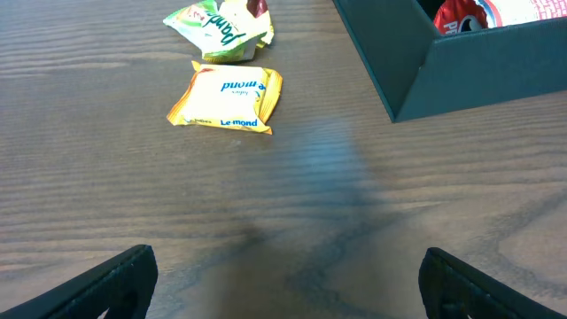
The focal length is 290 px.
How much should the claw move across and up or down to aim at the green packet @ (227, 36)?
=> Left 4.8 cm, up 5.9 cm
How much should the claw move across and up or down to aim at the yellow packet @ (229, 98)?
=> Left 4.2 cm, up 1.8 cm
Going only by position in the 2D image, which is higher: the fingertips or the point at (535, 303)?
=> The fingertips
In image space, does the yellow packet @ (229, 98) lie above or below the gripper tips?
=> Above
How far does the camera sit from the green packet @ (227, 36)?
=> 23.7 cm
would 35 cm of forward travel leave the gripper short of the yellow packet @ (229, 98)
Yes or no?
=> No
